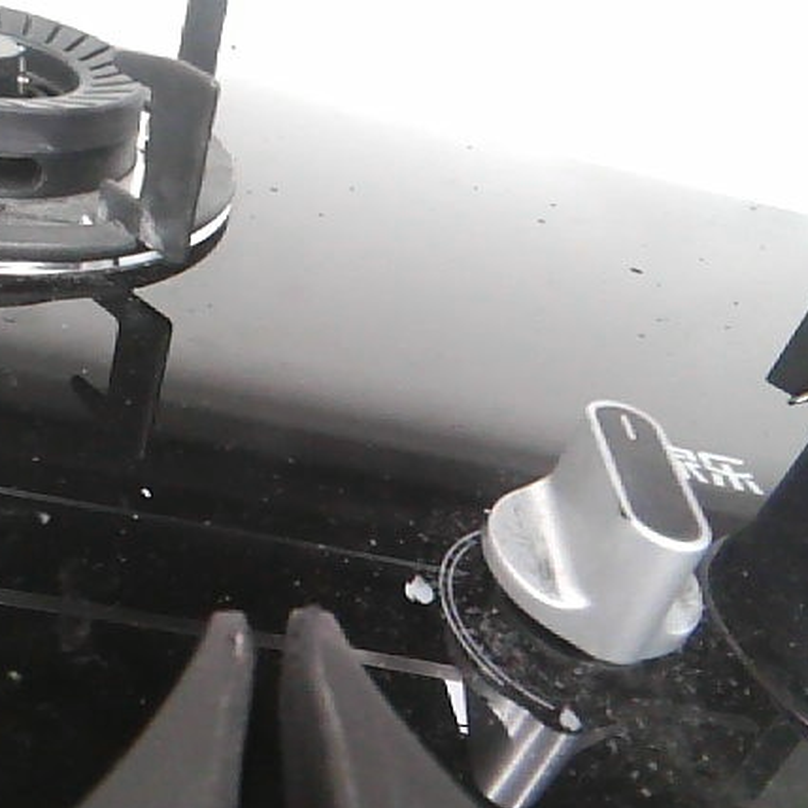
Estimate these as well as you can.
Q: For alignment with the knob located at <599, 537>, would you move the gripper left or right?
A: Right
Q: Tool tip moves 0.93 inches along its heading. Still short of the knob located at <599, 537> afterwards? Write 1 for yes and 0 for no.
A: 1
